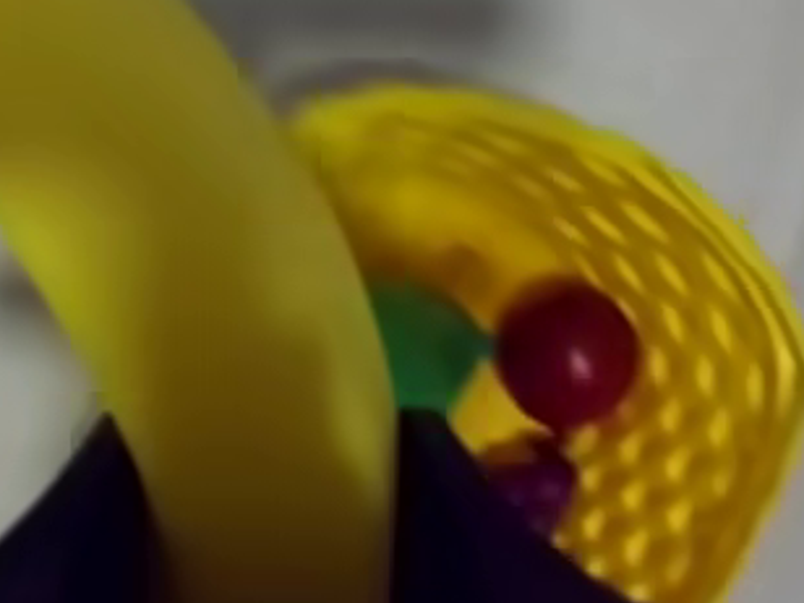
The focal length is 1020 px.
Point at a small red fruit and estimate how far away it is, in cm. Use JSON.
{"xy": [567, 340], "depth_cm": 30.8}
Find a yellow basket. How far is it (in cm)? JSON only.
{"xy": [494, 199], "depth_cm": 31.5}
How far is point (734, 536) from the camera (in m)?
0.266
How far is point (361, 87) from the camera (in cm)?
34.2
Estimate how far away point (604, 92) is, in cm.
35.4
